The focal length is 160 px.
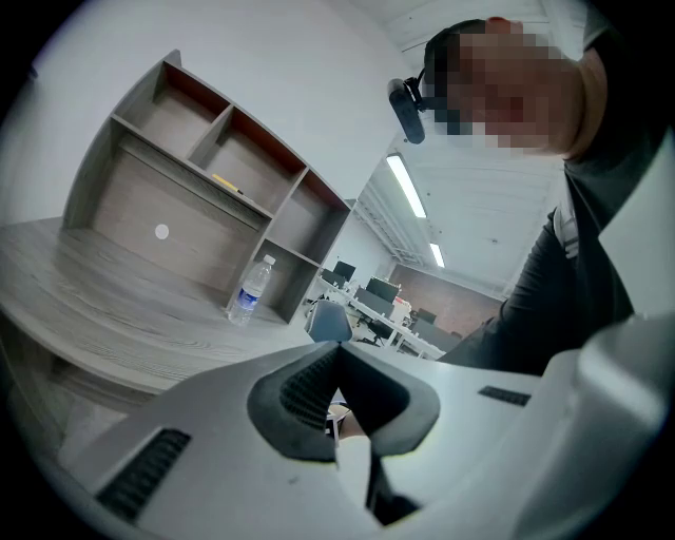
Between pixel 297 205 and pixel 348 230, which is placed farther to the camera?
pixel 348 230

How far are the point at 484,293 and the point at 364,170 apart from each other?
482.2 centimetres

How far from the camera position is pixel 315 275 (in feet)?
2.053

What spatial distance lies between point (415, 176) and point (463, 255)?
2.478m

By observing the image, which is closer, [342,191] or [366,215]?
[342,191]

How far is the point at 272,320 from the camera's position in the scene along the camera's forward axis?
1.879ft

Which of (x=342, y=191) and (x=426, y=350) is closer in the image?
(x=342, y=191)

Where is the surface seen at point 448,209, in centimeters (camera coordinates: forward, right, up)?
(235.7, 193.6, 102.2)

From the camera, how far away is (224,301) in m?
0.482

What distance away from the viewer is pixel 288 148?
0.416 m

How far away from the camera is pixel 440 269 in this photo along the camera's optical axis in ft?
14.287

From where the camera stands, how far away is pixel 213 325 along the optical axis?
0.341 m

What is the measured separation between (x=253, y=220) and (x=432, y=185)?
262.5 centimetres

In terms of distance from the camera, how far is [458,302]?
378.9 cm

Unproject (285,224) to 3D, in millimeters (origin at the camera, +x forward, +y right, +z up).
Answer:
(616, -211, 178)

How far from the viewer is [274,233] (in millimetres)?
601

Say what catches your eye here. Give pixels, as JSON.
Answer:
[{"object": "water bottle", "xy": [251, 288]}]

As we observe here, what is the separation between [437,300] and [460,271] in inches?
44.77
